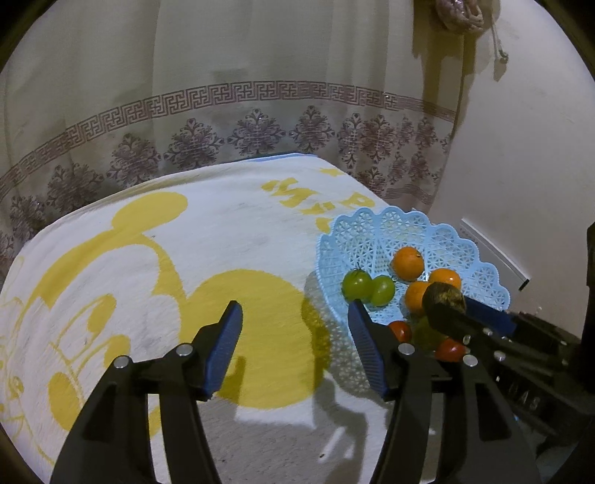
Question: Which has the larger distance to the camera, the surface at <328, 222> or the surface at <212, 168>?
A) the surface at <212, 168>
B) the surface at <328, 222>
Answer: A

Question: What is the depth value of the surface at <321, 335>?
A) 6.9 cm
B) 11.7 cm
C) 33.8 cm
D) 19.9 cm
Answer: D

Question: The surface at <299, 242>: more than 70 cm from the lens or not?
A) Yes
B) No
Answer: B

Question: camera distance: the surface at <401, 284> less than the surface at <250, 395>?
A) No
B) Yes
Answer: A

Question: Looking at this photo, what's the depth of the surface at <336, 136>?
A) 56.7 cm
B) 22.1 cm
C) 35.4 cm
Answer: A

